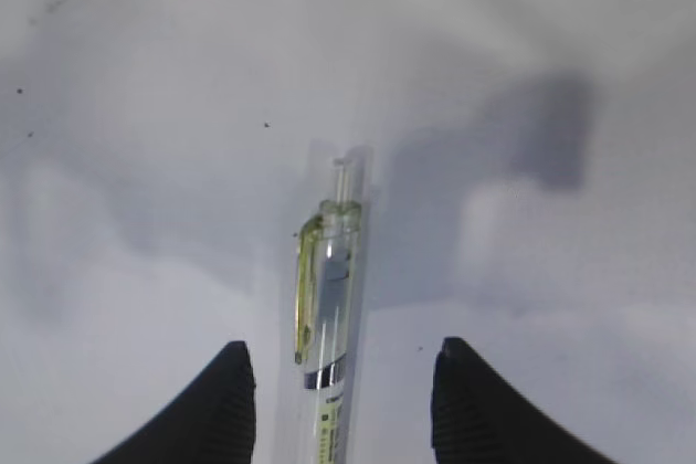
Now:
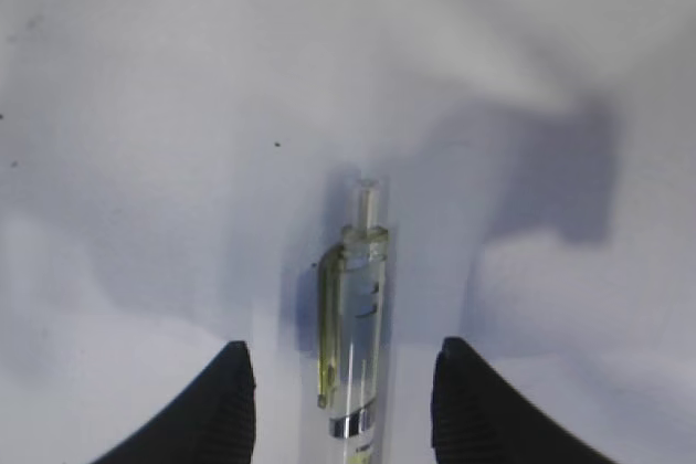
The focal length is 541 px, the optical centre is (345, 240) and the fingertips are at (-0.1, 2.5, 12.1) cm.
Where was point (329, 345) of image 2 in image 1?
[306, 306]
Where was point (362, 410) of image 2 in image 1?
[333, 364]
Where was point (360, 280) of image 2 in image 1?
[335, 247]
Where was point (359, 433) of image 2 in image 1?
[330, 385]
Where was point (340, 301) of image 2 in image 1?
[317, 266]
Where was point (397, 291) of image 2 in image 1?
[370, 255]
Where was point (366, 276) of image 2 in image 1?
[340, 245]
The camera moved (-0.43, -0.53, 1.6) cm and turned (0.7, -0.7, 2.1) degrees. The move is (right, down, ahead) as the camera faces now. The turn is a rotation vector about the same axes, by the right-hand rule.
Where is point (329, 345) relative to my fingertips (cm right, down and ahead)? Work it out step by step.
Same point in image 1: (306, 306)
Lens distortion: small
With the camera's turn undone = (306, 306) rotated by (-0.7, 0.7, -2.1) degrees = (315, 314)
Shift in y = 314 - 345 = -31 px
Pixels from centre = 314 - 240 = 74 px
Depth = (focal length · move down - pixels from centre · move ahead) / shift = (541 · (-0.53) - 74 · 1.6) / (-31) = (-286.73 - 118.4) / (-31) = -405.13 / (-31) = 13.1 cm
Right of the camera = (x - centre x) · depth / focal length = (329 - 345) · 13.1 / 541 = -0.4 cm
Down from the camera = (y - centre y) · depth / focal length = (345 - 240) · 13.1 / 541 = 2.5 cm
Offset = (right, down, depth) - fingertips = (-0.4, 2.5, 13.1) - (-0.1, 2.5, 12.1) = (-0.3, 0.0, 1.0) cm
Between the fingers? maybe
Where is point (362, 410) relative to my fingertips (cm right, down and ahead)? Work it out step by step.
Same point in image 1: (333, 364)
Lens distortion: small
With the camera's turn undone = (333, 364) rotated by (-0.7, 0.7, -2.1) degrees = (344, 371)
Shift in y = 371 - 410 = -39 px
Pixels from centre = 371 - 240 = 131 px
Depth = (focal length · move down - pixels from centre · move ahead) / shift = (541 · (-0.53) - 131 · 1.6) / (-39) = (-286.73 - 209.6) / (-39) = -496.33 / (-39) = 12.7 cm
Right of the camera = (x - centre x) · depth / focal length = (362 - 345) · 12.7 / 541 = 0.4 cm
Down from the camera = (y - centre y) · depth / focal length = (410 - 240) · 12.7 / 541 = 4.0 cm
Offset = (right, down, depth) - fingertips = (0.4, 4.0, 12.7) - (-0.1, 2.5, 12.1) = (0.5, 1.5, 0.6) cm
Between the fingers? maybe
